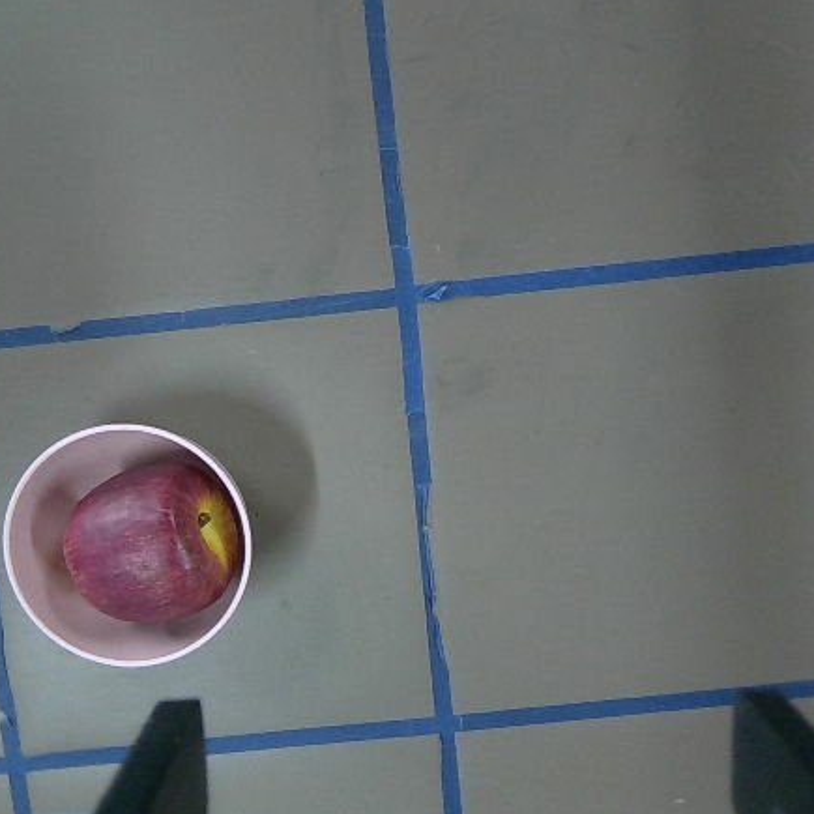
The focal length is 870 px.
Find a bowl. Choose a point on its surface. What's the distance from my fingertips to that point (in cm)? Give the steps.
Where the fingertips would meet: at (463, 716), depth ≈ 16.0 cm
Bowl: at (101, 451), depth ≈ 45.1 cm
Ahead = object depth - fingertip depth = 45.1 - 16.0 = 29.1 cm
Right of the fingertips ≈ -16.5 cm
Down from the fingertips ≈ -3.3 cm
Straight-line distance = √(ahead² + right² + down²) = √(29.1² + (-16.5)² + (-3.3)²) = 33.6 cm
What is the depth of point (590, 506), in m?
0.471
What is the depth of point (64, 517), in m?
0.452
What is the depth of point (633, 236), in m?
0.454
